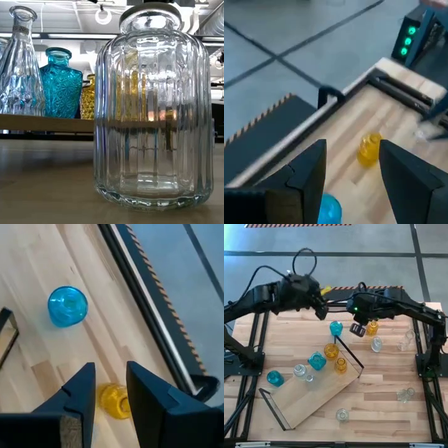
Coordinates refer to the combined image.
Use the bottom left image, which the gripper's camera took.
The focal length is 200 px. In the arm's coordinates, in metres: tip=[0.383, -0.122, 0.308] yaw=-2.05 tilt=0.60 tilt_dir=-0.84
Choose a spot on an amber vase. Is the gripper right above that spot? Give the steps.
Amber vase: pixel (114, 400)
Spot straight below the gripper: (60, 374)
Gap right in the picture ≈ 0.088 m
Gap up in the picture ≈ -0.043 m
Picture right, in the arm's axes = (cos(yaw), sin(yaw)) = (cos(-2.05), sin(-2.05)) = (-0.461, -0.887)
Picture up, in the arm's axes = (-sin(yaw), cos(yaw)) = (0.887, -0.461)
Move = gap right * picture right + gap up * picture up = 0.088 * (-0.461, -0.887) + (-0.043) * (0.887, -0.461) = (-0.079, -0.058) m
New position = tip + move = (0.383, -0.122) + (-0.079, -0.058) = (0.304, -0.180) m
Length of the move = sqrt((-0.079)^2 + (-0.058)^2) = 0.098 m
Lined up (within 0.02 m)? 0.098 >= 0.02, so no
